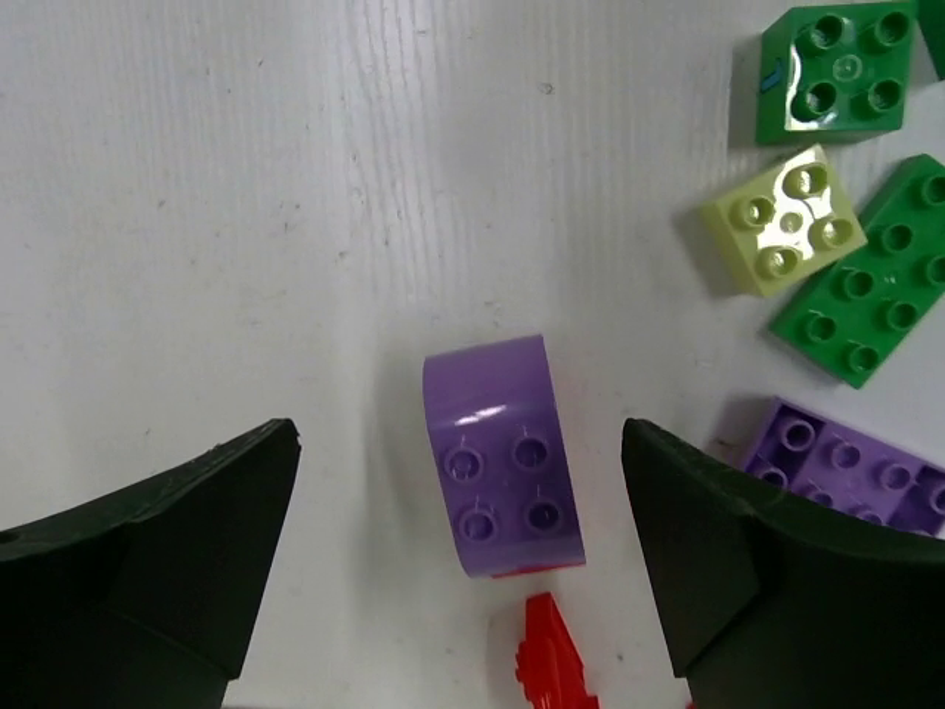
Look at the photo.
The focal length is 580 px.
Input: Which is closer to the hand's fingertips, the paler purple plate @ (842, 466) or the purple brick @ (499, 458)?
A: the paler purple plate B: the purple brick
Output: B
